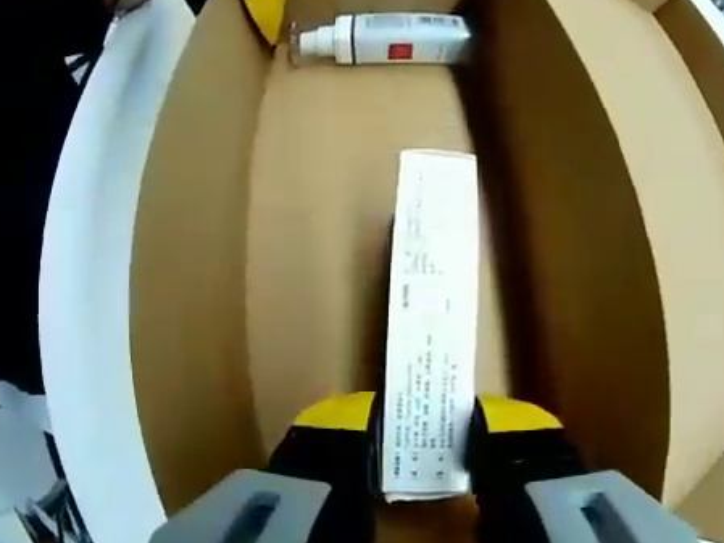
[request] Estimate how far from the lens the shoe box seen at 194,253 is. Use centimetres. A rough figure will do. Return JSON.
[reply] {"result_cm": 11}
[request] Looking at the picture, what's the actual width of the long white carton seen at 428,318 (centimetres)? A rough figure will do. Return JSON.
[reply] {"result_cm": 3}
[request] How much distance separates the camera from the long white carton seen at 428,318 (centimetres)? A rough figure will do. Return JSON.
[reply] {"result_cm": 11}
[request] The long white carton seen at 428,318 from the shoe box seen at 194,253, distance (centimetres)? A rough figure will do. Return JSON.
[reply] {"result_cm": 9}
